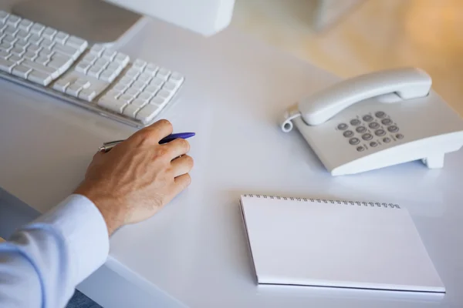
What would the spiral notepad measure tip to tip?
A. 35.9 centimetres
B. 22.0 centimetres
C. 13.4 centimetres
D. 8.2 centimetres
B

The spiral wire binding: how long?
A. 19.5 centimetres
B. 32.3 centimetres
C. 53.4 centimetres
A

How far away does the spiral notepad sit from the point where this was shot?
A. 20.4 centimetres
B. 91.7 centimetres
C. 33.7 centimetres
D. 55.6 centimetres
B

